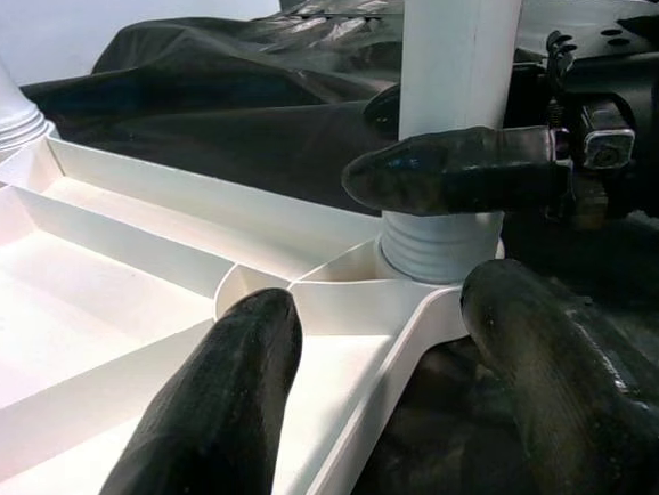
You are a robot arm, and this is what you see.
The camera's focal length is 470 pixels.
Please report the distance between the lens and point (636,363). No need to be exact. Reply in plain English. The distance between the lens and point (636,363) is 6 centimeters.
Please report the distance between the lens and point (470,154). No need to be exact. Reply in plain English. The distance between the lens and point (470,154) is 14 centimeters.
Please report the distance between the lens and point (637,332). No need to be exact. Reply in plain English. The distance between the lens and point (637,332) is 21 centimeters.
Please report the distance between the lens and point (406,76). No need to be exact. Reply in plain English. The distance between the lens and point (406,76) is 16 centimeters.
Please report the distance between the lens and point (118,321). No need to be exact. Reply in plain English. The distance between the lens and point (118,321) is 24 centimeters.
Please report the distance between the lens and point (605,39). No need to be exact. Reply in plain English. The distance between the lens and point (605,39) is 14 centimeters.
